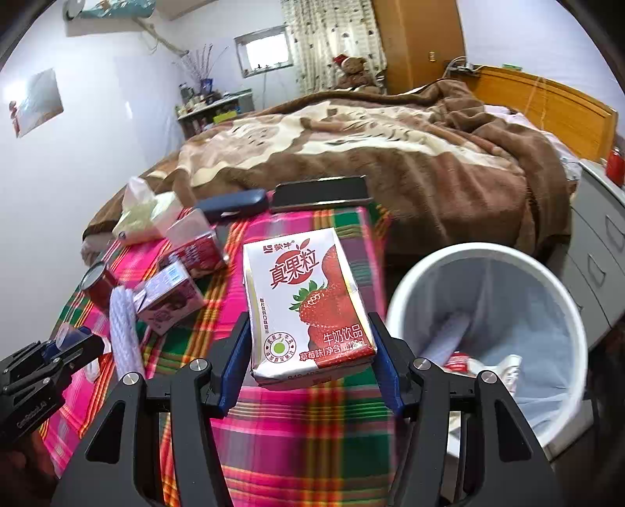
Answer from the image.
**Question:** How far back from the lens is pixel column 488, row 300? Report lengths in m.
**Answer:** The camera is 0.255 metres from pixel column 488, row 300.

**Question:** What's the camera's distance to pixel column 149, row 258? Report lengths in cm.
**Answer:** Estimated at 35.3 centimetres.

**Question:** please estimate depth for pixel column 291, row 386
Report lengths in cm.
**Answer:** That's 9.6 centimetres.

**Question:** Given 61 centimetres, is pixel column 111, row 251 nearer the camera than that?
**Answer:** Yes.

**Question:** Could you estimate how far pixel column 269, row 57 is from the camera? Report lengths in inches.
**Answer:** The camera is 74.4 inches from pixel column 269, row 57.

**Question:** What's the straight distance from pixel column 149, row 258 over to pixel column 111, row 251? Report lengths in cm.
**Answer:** They're about 17.8 centimetres apart.

